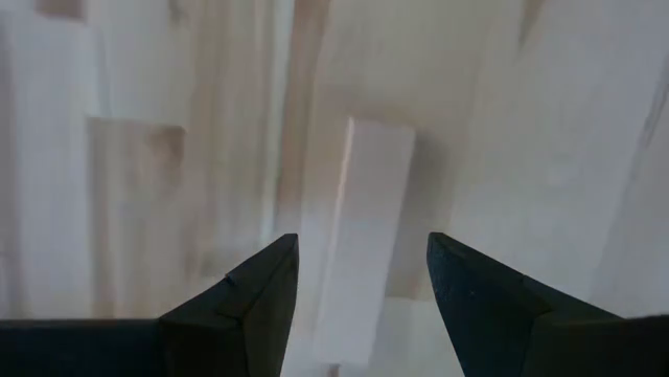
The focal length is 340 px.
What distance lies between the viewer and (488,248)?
0.180m

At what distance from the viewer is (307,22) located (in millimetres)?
151

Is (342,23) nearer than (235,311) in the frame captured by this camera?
No

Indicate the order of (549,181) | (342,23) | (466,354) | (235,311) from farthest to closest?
(549,181)
(342,23)
(466,354)
(235,311)

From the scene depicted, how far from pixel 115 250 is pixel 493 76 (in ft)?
0.671

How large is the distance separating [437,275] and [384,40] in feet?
0.360

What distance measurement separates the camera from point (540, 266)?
0.184 m

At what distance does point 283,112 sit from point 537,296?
0.127 metres

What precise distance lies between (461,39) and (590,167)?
0.310 feet

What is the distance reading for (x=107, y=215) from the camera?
0.540 ft

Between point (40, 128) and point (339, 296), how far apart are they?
0.538ft

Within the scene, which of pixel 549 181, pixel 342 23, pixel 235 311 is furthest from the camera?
pixel 549 181

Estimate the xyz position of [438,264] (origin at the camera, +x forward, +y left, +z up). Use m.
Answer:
(0.096, -0.029, -0.021)

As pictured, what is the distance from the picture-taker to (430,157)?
6.59 inches

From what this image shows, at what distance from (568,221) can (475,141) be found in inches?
2.72

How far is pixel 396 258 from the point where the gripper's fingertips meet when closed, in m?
0.073

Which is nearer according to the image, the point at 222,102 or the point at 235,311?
the point at 235,311

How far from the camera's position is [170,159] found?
16.1 cm

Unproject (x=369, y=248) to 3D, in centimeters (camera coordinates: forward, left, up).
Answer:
(17.6, -1.7, -3.0)

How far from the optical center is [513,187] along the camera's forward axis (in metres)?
0.173

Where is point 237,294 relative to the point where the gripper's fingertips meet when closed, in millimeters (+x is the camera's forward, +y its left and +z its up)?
(-43, 30, -1)

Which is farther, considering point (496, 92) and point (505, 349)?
point (496, 92)

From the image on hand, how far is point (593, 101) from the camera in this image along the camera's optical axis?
6.52 inches

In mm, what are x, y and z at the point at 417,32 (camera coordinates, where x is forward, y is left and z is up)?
(155, -37, 73)

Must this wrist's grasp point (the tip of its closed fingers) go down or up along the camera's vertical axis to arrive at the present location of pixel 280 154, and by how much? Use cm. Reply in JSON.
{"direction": "up", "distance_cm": 3.7}

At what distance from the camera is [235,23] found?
150 millimetres

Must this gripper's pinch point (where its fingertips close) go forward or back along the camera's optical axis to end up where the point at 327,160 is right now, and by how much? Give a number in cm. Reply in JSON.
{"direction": "forward", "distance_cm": 5.5}
